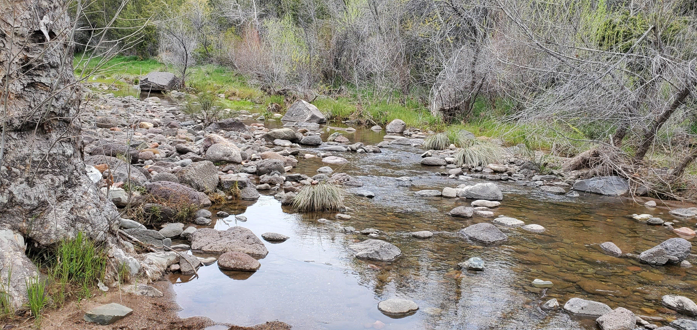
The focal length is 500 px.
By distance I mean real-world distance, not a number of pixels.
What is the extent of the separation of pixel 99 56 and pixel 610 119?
7990 mm

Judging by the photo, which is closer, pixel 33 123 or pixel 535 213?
pixel 33 123

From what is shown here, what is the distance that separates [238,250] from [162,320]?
1602mm

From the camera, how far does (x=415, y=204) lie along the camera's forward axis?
7.38 m

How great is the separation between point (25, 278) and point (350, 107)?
1463cm

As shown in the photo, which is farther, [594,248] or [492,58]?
[492,58]

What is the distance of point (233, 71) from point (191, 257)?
2320 centimetres

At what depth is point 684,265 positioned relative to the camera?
5.33 metres

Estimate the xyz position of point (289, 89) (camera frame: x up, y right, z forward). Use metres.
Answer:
(2.99, -2.33, 19.66)

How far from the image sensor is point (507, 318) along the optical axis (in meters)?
3.97

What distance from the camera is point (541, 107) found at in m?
9.19

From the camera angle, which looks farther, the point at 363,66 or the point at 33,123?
the point at 363,66

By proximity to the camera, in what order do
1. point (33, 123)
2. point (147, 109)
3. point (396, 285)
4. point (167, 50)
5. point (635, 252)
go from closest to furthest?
point (33, 123) < point (396, 285) < point (635, 252) < point (147, 109) < point (167, 50)

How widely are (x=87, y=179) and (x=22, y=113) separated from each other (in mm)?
710

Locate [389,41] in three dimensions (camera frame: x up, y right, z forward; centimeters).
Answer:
(436, 143, 1757)

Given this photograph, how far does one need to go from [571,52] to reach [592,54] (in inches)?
43.4

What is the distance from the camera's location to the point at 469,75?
14616 mm

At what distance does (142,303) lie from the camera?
368 centimetres

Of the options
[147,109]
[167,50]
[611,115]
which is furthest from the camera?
[167,50]

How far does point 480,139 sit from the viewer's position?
41.2 ft

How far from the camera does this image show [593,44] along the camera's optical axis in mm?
10129

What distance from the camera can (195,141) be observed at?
37.8 feet

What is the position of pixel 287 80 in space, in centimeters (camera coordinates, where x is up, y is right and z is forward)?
(343, -248, 2009)
